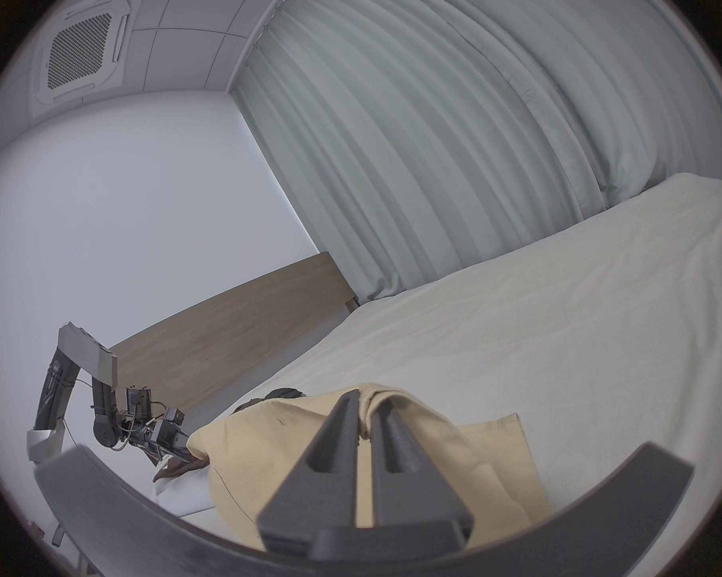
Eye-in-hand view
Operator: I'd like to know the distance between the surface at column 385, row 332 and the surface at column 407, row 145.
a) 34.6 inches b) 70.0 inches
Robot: a
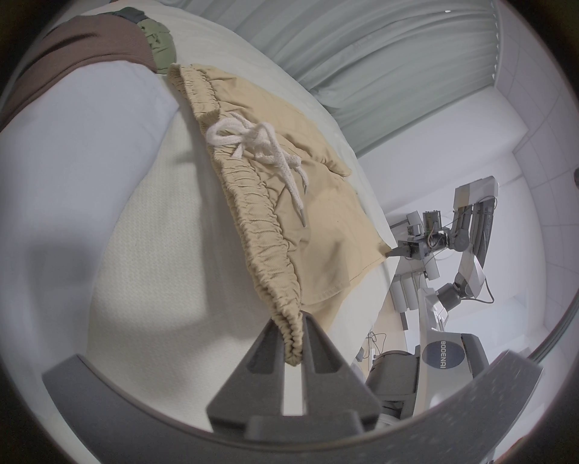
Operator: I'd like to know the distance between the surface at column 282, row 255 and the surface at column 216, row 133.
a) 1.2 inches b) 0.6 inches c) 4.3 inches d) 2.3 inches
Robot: c
